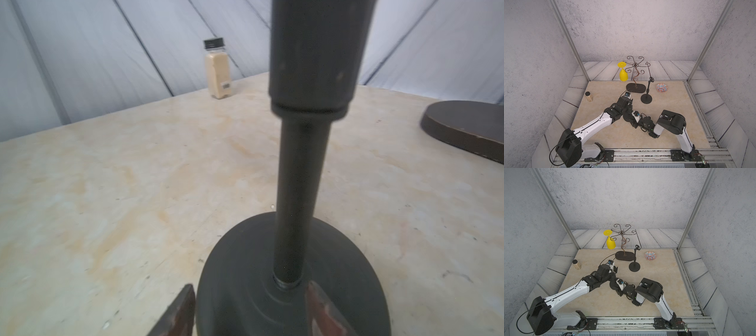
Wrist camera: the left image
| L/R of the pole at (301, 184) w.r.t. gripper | right |
